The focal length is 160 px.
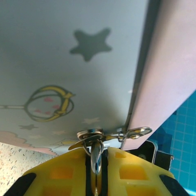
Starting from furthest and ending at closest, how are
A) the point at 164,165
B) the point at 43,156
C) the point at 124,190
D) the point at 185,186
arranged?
the point at 185,186, the point at 43,156, the point at 164,165, the point at 124,190

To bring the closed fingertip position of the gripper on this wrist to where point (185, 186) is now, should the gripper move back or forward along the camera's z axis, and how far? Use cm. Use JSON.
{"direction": "forward", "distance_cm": 51.4}

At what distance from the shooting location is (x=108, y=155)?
0.080m

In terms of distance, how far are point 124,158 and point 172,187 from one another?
2.5 cm

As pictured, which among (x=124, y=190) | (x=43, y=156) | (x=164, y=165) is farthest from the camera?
(x=43, y=156)

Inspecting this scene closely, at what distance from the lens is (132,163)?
7.2 cm

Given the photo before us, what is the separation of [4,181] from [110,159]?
140mm

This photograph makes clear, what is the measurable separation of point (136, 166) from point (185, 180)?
69.1 cm

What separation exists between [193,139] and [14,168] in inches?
27.46

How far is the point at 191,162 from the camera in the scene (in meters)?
0.632

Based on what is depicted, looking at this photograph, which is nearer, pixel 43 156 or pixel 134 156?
pixel 134 156

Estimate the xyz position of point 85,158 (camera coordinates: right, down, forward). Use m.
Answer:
(-0.006, 0.029, 0.076)

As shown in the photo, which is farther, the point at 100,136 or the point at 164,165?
the point at 164,165

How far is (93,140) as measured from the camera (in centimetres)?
7.3

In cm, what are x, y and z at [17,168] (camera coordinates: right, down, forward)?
(-9.0, 7.9, 17.4)

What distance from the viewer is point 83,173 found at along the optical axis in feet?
0.209

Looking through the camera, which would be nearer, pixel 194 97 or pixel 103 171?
pixel 103 171

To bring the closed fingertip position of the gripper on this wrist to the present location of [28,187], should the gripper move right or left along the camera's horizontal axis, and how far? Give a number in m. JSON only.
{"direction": "left", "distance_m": 0.024}

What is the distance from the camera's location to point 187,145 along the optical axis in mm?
656

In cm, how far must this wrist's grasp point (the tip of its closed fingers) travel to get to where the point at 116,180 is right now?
3.4

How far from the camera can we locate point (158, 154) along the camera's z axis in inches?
7.25

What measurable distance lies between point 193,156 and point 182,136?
8.5 cm

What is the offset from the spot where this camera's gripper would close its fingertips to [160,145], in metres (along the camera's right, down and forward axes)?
(0.264, 0.166, 0.577)

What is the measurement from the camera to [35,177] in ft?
0.198

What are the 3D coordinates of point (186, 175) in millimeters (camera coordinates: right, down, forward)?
(343, 302, 619)

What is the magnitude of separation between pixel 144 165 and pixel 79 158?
3.0 centimetres

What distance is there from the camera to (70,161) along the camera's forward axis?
73mm
